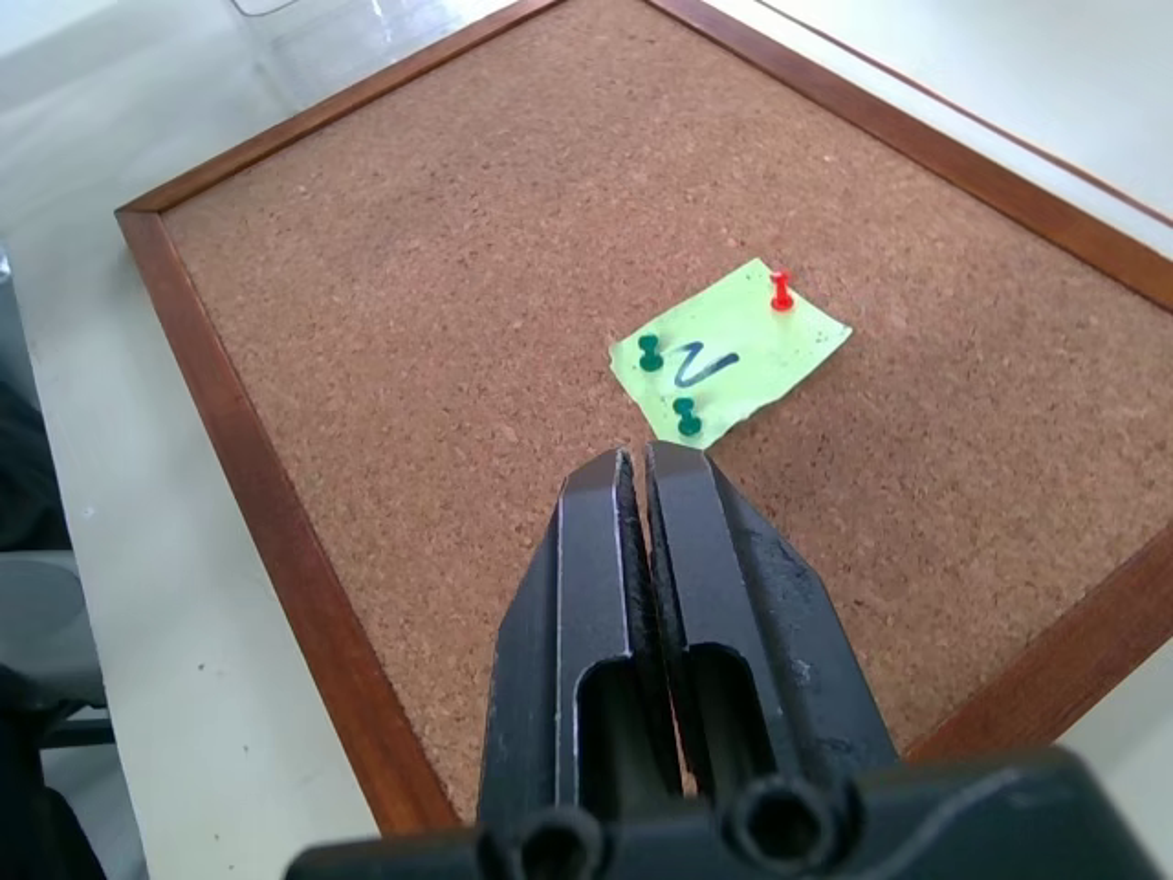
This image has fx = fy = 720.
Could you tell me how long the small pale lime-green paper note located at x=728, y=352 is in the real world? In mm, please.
70
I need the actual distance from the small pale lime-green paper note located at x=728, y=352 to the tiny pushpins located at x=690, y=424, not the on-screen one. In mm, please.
31
